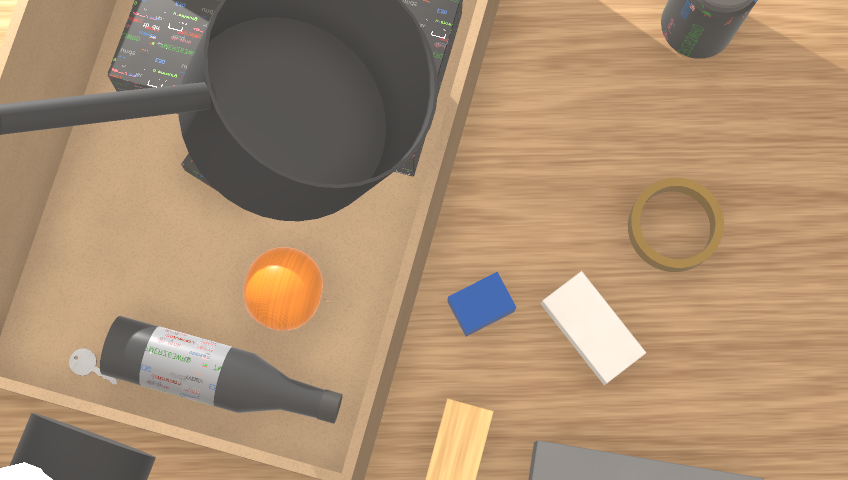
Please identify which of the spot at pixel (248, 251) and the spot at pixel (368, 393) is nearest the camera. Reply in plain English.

Looking at the spot at pixel (248, 251) and the spot at pixel (368, 393), what sits nearer the lens is the spot at pixel (368, 393).

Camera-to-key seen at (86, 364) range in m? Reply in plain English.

The range from the camera to the key seen at (86, 364) is 1.30 meters.

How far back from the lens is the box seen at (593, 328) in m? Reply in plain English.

In this image, the depth of the box seen at (593, 328) is roughly 1.30 meters.

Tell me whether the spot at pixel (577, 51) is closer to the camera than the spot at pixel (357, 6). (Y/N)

N

